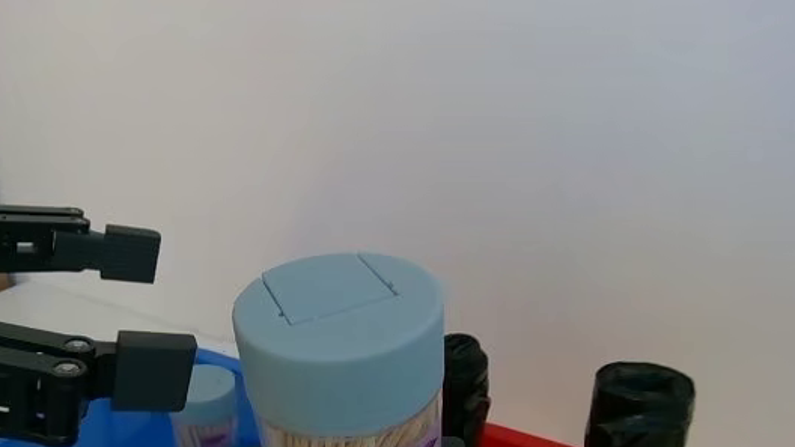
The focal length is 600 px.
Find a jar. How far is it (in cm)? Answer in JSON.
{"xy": [338, 331], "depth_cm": 11.9}
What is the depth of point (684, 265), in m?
0.400
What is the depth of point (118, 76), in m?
0.581
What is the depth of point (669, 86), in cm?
36.8
